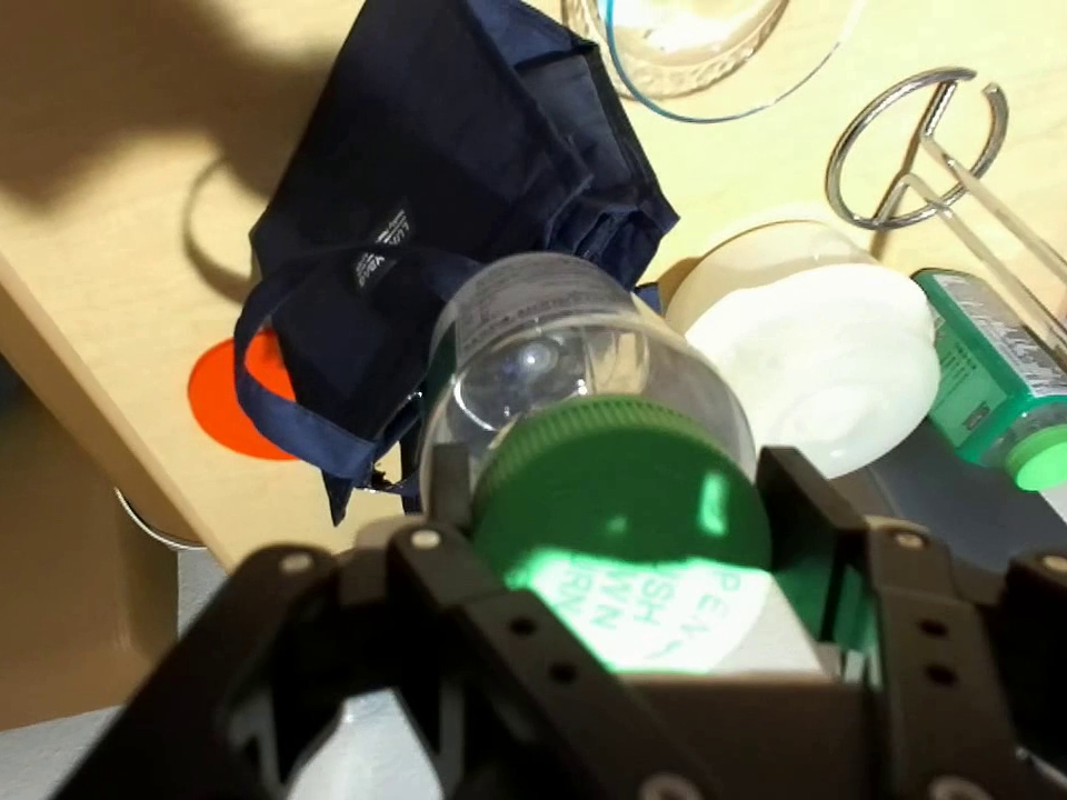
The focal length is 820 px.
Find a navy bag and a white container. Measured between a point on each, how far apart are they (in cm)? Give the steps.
Navy bag: at (468, 162), depth ≈ 39.1 cm
White container: at (808, 323), depth ≈ 60.6 cm
Difference in the image plane ≈ 26.0 cm
Depth difference = 60.6 − 39.1 = 21.5 cm
Distance = √(difference in the image plane² + depth difference²) = √(26.0² + 21.5²) = 33.7 cm
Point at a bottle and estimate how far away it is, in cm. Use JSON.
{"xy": [1011, 409], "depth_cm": 62.6}
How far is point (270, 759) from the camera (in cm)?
9.8
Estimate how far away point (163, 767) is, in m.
0.080
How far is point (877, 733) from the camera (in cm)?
8.2
